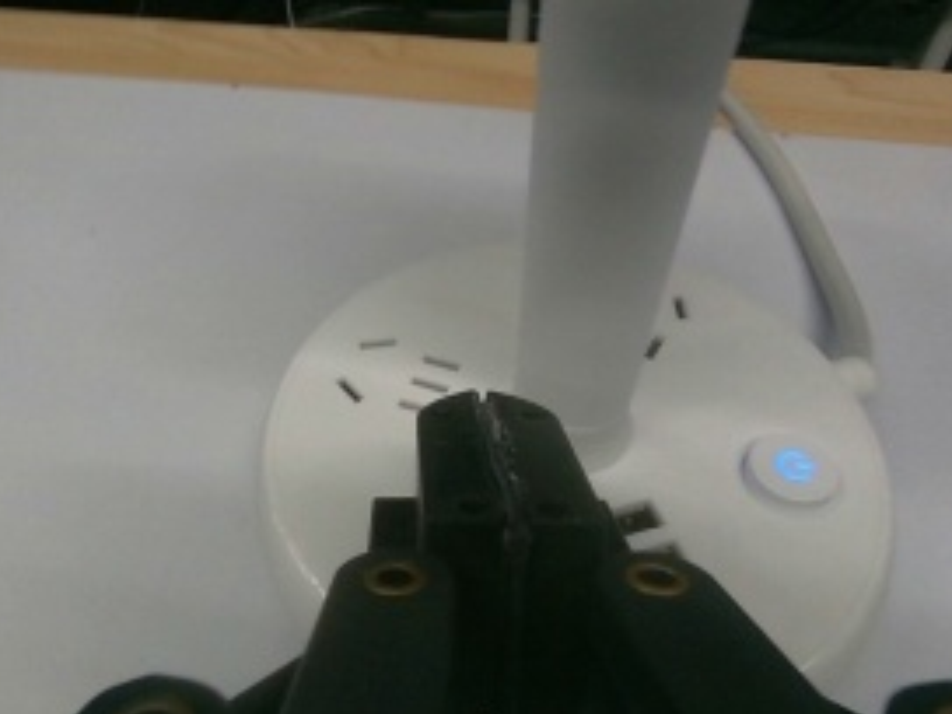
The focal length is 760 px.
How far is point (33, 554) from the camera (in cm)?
16.5
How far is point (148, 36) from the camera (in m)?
0.36
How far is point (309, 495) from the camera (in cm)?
13.7
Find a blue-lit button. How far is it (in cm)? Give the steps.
Pixel: (789, 467)
Opposite edges: (747, 469), (838, 469)
Size in the image = 838 − 747 = 91 px
Real size ≈ 1.6 cm
Distance = focal length × real size / size in the image = 760 × 1.6 / 91 = 13.4 cm
